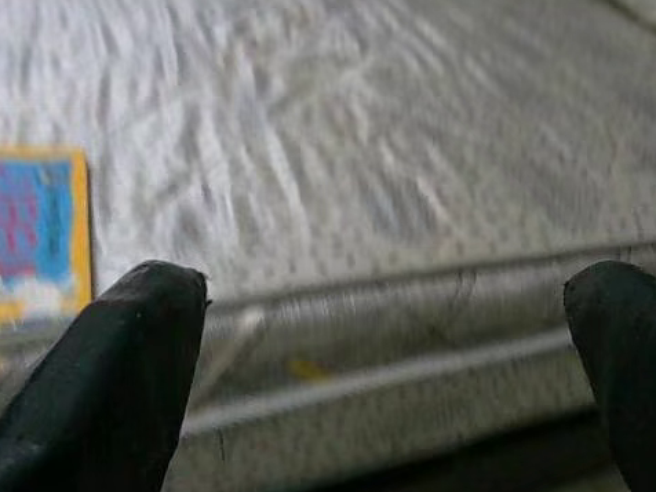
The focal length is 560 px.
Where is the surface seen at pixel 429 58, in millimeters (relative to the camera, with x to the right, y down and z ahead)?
(120, -221, 658)

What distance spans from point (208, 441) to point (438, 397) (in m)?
0.177

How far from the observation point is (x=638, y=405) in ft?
0.255

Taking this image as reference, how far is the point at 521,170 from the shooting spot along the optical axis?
1.636 feet

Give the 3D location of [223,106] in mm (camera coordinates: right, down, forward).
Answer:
(-97, -130, 528)

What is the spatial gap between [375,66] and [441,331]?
35.2cm

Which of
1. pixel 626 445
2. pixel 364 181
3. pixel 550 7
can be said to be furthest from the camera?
pixel 550 7

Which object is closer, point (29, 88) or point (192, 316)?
point (192, 316)

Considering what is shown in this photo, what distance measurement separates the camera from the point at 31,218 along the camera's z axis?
14.97 inches

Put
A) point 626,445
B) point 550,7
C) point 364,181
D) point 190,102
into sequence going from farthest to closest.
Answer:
point 550,7, point 190,102, point 364,181, point 626,445

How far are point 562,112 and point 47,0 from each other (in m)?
0.603

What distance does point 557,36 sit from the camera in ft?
2.519

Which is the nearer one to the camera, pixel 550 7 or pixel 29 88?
pixel 29 88

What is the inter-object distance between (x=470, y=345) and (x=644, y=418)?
336 mm

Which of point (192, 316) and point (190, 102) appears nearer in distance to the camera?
point (192, 316)

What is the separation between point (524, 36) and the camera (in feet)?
2.464

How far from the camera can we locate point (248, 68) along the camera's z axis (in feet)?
1.942

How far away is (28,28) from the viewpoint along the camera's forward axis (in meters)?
0.608

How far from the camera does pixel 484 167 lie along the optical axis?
493 mm

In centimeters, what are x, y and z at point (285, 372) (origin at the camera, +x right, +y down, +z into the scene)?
(-2.7, 8.2, 36.3)

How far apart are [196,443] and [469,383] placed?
0.680 ft

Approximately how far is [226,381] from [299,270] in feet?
0.279

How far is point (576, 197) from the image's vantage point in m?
0.476
